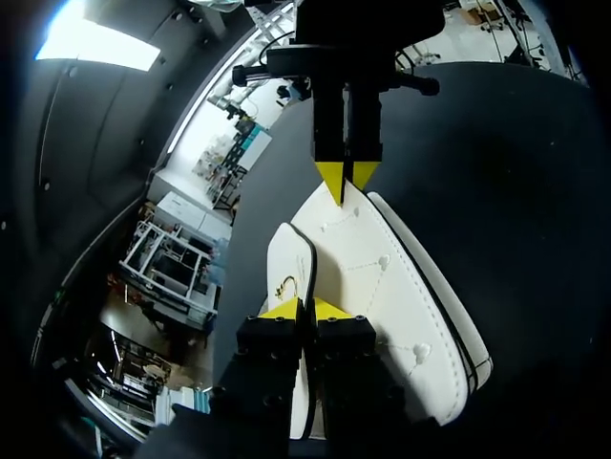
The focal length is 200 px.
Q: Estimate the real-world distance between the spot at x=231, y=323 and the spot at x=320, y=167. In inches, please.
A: About 13.8 inches.
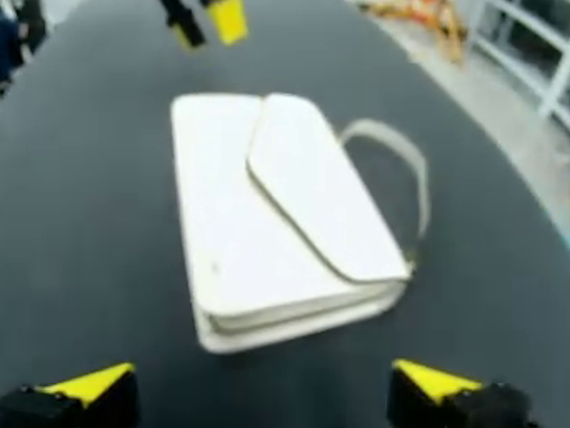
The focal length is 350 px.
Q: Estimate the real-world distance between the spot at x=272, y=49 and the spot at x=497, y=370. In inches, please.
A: About 20.1 inches.
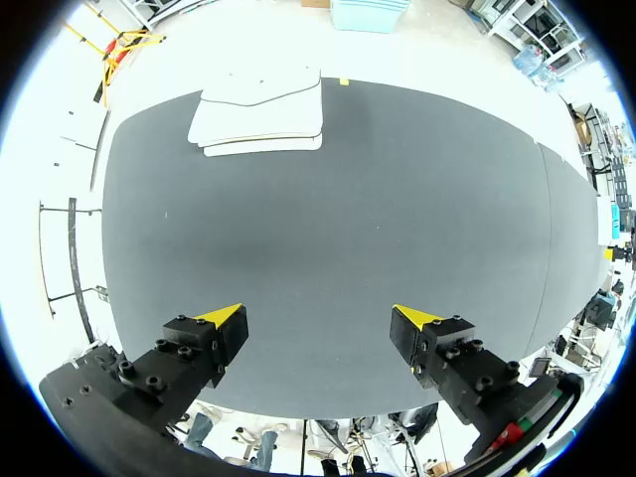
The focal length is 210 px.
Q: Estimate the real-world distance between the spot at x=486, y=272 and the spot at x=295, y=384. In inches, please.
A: About 17.2 inches.
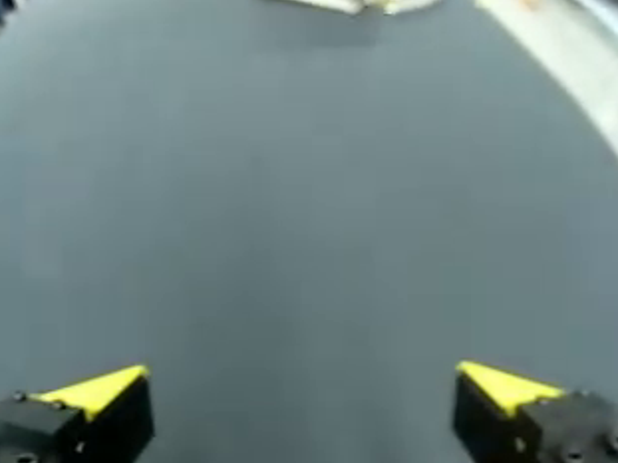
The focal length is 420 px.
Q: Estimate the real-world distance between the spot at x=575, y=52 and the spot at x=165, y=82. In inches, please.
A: About 103.4 inches.
